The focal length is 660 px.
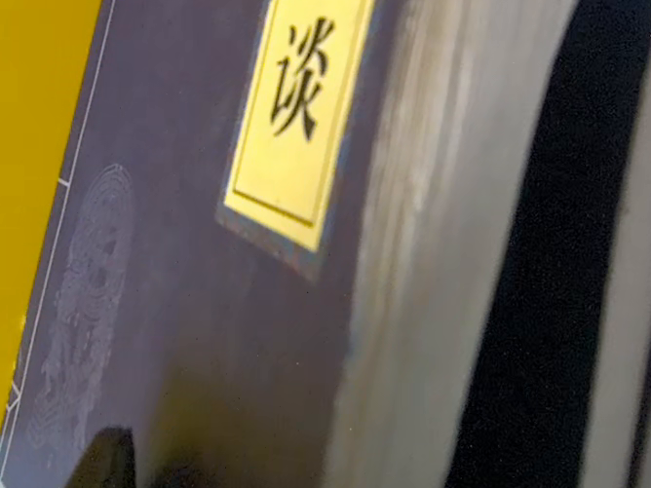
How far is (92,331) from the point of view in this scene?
12.6 cm

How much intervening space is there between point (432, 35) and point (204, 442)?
53 millimetres

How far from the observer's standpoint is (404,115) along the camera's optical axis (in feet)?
0.209

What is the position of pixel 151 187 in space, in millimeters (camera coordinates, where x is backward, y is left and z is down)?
(-113, 31, -10)

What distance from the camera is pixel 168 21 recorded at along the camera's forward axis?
4.70 inches

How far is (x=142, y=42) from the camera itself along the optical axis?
129mm

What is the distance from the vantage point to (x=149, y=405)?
3.94 inches

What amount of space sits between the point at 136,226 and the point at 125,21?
5.3 centimetres

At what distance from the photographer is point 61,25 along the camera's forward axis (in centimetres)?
15.4

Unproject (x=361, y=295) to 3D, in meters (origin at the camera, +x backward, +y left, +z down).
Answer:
(-0.065, -0.003, 0.004)

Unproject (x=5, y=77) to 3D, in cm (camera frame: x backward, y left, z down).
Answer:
(-14.7, 7.9, -3.8)

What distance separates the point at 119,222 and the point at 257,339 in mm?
56

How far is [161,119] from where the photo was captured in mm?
115

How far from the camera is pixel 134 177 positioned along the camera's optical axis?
12.0 cm

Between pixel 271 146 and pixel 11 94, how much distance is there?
9.9 cm

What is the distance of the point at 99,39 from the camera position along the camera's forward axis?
6.15 inches
